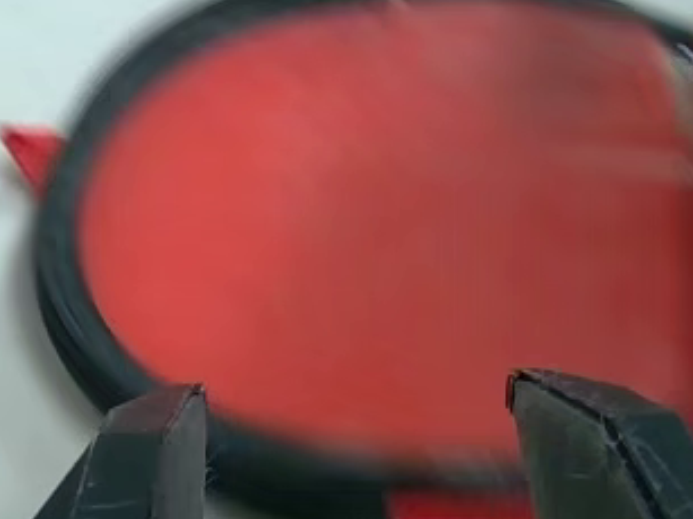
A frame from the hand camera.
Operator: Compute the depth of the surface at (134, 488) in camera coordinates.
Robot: Its depth is about 7.1 centimeters.
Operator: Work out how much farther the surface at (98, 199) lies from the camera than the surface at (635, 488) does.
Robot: The surface at (98, 199) is 11.8 centimeters farther back.
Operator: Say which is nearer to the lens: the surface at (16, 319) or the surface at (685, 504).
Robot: It's the surface at (685, 504).
